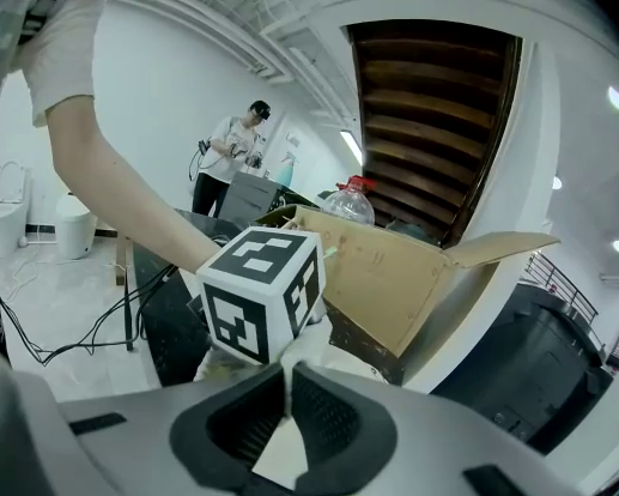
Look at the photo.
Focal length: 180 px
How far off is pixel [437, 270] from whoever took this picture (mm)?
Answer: ~380 mm
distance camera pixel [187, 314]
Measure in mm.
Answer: ~226 mm
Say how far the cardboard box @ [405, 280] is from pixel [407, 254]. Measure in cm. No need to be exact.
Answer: ~7 cm
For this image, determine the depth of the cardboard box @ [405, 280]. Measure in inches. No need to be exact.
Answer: ~17 in
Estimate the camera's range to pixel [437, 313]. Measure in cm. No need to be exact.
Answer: ~76 cm
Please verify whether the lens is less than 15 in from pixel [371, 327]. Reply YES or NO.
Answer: NO
